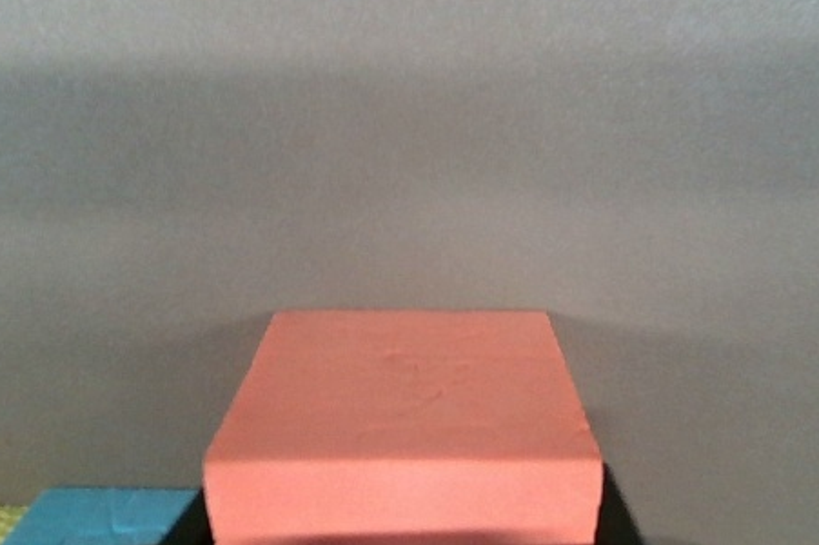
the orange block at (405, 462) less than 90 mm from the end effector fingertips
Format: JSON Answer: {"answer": true}
